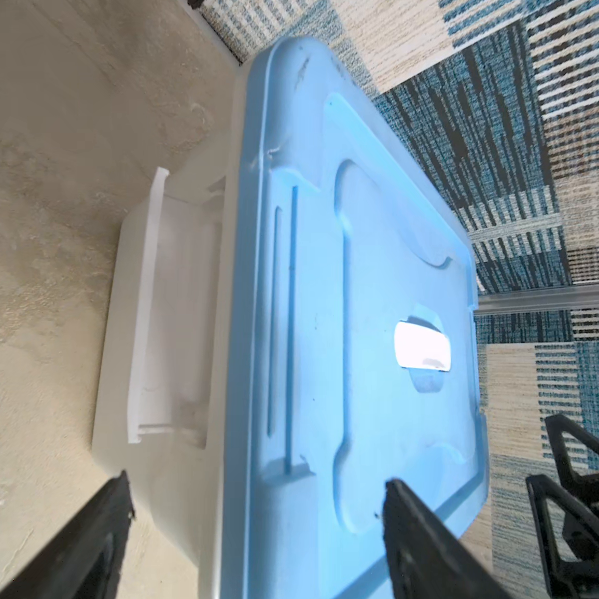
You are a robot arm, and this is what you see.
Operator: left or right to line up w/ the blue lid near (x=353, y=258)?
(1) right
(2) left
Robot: 1
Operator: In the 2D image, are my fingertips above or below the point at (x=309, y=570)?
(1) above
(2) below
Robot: 1
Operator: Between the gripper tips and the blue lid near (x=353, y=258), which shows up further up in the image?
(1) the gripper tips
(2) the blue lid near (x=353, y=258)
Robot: 2
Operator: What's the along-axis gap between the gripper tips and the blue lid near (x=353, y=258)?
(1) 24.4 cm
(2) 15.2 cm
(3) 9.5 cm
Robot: 3
